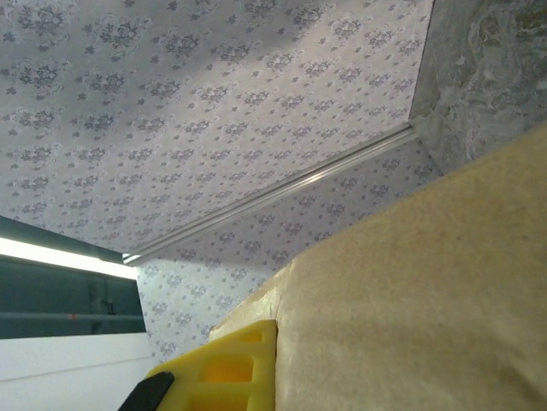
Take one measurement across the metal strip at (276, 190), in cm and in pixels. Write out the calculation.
Actual size ≈ 94.5 cm
Edge pixels: (124, 260), (412, 129)
Size in the image = √((412 − 124)² + (260 − 129)²) = 316 px
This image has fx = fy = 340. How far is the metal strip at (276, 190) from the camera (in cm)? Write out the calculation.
Distance from the camera = focal length × actual size ÷ size in the image = 340 × 94.5 ÷ 316 = 101.7 cm
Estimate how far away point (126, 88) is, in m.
0.529
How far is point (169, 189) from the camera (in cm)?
81.9
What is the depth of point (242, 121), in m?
0.693
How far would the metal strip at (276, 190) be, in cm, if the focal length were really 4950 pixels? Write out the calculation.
Distance from the camera = focal length × actual size ÷ size in the image = 4950 × 94.5 ÷ 316 = 1480.3 cm
